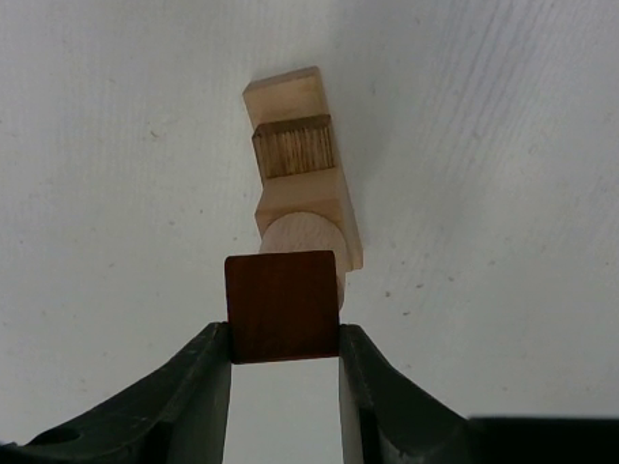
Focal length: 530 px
Looking at the dark reddish-brown block, how wide is it? (in m) Approx. 0.030 m
